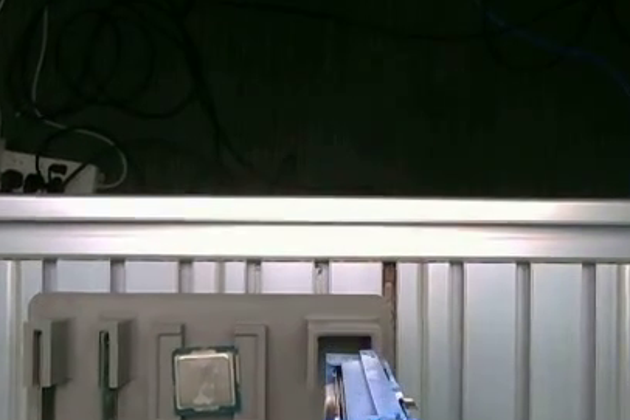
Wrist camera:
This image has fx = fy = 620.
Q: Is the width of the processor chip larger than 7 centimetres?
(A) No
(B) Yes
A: A
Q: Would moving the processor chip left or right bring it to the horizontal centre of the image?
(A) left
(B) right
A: B
